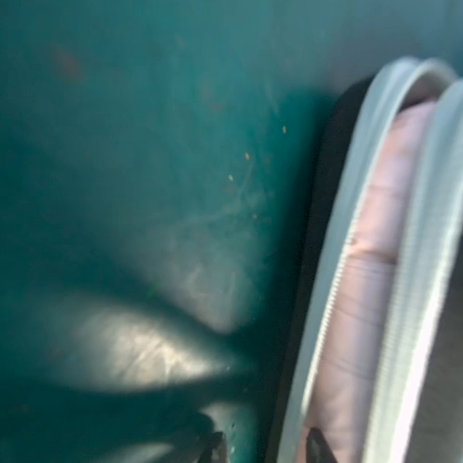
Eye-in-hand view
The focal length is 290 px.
displacement to the pale pink fabric umbrella near (359, 303), fingertip origin, gripper axes
Answer:
2.7 centimeters right; 4.0 centimeters up; 0.8 centimeters forward
